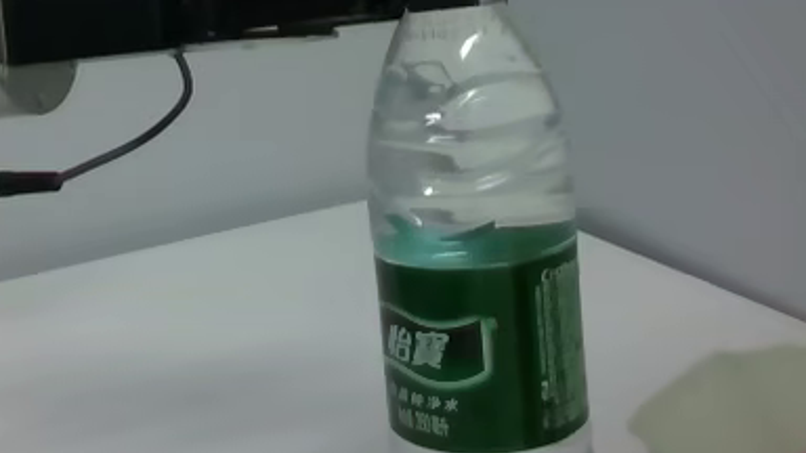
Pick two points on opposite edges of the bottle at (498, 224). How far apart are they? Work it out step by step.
Physical size ≈ 5.7 cm
Edges: (373, 233), (574, 219)
Size in pixels = sqrt((574 - 373)^2 + (233 - 219)^2) = 201 px
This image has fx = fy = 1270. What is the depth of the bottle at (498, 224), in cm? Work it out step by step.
Distance from the camera = focal length * physical size / size in pixels = 1270 * 5.7 / 201 = 36.0 cm
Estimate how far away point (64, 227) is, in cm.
80.6
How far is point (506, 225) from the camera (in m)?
0.349
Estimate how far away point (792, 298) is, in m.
0.605
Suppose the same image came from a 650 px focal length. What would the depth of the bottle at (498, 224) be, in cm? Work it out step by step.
Distance from the camera = focal length * physical size / size in pixels = 650 * 5.7 / 201 = 18.4 cm
